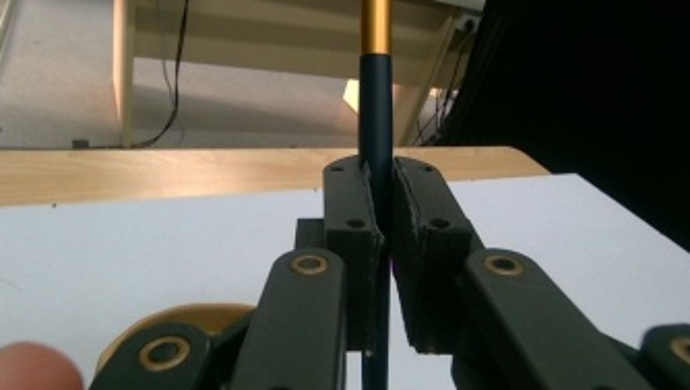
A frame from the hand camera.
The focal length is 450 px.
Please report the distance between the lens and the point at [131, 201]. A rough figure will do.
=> roughly 31 cm
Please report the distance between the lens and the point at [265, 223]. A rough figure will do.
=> roughly 34 cm
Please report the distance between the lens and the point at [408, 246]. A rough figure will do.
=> roughly 9 cm
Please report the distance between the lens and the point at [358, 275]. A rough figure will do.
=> roughly 8 cm
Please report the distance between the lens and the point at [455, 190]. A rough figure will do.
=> roughly 47 cm
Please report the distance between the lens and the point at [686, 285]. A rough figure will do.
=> roughly 44 cm
